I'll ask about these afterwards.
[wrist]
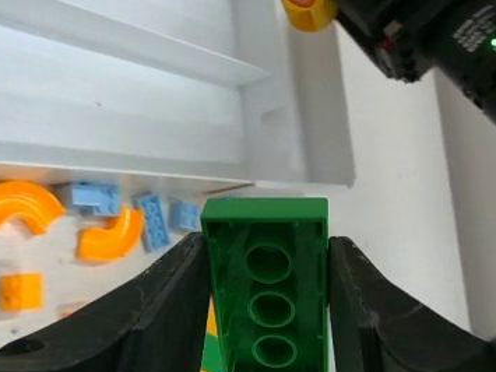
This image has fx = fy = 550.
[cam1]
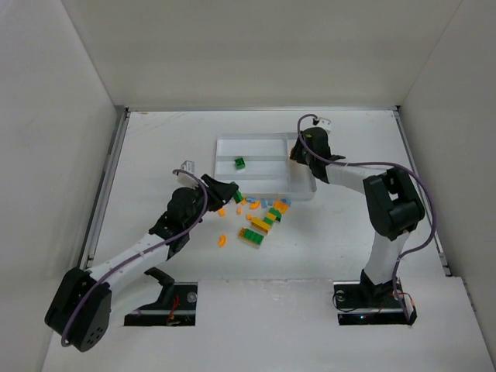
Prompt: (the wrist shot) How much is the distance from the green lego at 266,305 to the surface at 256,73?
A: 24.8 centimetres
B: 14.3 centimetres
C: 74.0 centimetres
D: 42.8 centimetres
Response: A

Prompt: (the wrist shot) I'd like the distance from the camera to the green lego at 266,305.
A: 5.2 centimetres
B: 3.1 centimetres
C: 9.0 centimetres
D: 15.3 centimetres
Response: D

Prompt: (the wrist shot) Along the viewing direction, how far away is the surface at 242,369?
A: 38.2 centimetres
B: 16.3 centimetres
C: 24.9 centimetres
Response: B

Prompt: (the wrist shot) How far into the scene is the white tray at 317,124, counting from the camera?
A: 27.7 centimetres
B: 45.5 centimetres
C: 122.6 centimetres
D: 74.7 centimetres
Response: B

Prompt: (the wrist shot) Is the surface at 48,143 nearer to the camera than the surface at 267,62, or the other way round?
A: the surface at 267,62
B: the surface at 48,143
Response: B

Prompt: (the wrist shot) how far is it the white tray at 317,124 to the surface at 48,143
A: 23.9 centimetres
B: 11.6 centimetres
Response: A

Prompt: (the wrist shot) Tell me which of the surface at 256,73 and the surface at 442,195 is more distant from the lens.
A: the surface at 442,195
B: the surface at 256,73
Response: A

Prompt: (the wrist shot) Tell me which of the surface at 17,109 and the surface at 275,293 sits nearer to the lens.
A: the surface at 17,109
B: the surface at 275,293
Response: B

